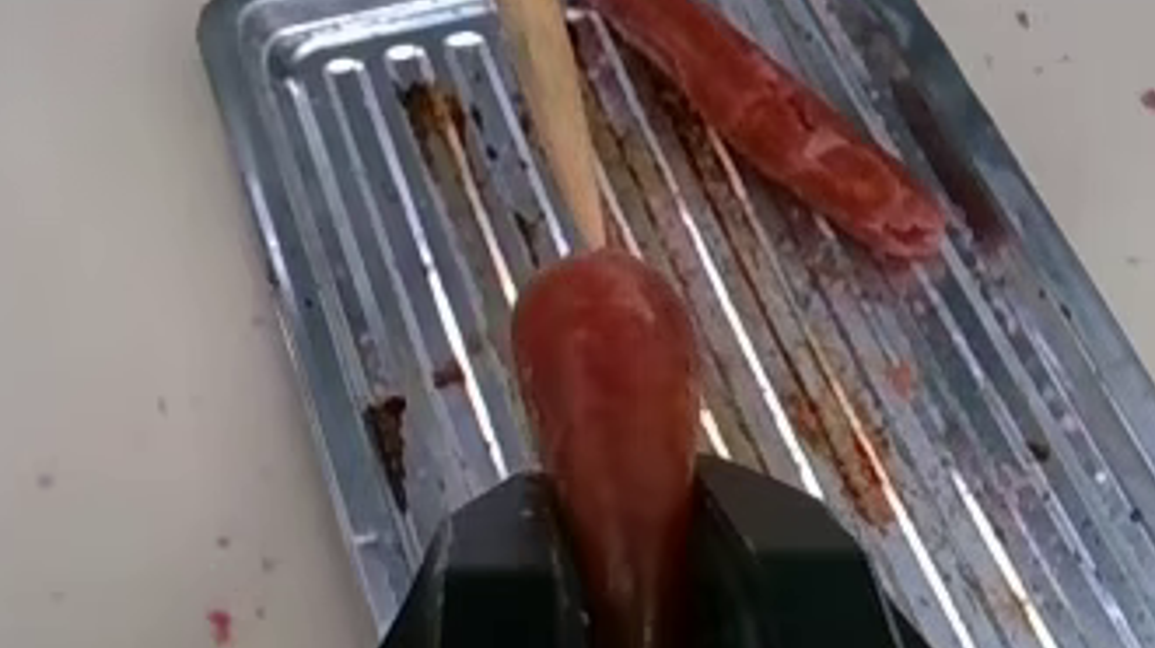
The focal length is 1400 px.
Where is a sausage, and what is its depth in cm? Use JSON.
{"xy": [771, 117], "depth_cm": 24.7}
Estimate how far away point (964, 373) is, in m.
0.239
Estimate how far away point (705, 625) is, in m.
0.081
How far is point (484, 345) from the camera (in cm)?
23.6
